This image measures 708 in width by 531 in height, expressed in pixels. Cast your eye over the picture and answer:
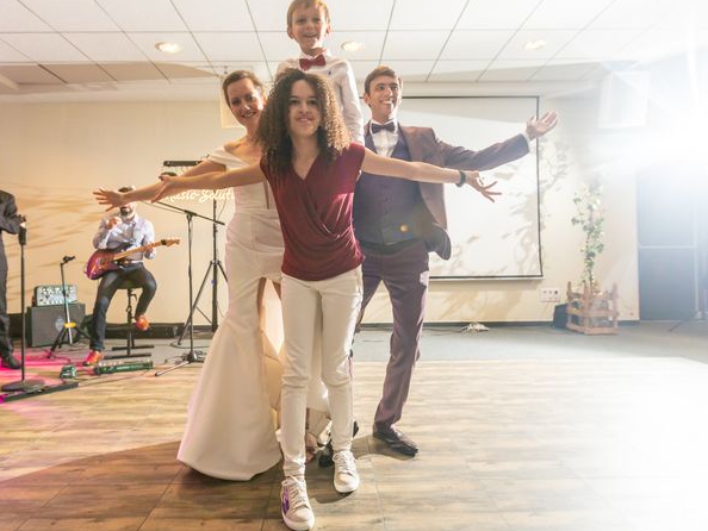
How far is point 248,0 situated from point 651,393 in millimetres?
4292

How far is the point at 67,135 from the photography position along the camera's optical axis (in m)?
6.04

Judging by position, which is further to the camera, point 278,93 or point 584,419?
point 584,419

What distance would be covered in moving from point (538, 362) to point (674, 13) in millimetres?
3484

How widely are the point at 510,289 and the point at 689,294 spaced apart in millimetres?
2430

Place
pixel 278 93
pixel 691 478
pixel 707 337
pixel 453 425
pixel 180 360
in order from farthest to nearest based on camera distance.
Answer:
pixel 707 337 → pixel 180 360 → pixel 453 425 → pixel 691 478 → pixel 278 93

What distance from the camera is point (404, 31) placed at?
180 inches

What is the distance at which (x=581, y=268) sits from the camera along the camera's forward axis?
614 cm

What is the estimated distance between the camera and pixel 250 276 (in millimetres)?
1893

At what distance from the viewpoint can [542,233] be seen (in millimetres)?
6101

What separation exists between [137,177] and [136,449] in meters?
4.78

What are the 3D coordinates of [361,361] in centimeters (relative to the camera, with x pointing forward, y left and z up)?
(412, -7, -85)

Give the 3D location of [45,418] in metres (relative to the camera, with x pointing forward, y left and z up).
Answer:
(2.63, 1.76, -0.88)

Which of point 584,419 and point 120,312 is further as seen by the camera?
point 120,312

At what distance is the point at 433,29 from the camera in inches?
178

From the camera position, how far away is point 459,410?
107 inches

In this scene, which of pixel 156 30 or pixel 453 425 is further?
pixel 156 30

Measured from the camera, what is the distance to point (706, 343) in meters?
4.79

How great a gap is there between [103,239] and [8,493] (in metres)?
3.12

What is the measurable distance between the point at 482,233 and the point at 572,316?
1.51 meters

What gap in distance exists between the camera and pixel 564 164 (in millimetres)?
6120

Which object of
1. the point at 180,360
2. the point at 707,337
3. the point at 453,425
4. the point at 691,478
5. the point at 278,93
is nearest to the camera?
the point at 278,93

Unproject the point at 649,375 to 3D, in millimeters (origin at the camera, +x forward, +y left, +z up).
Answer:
(3513, -2205, -823)
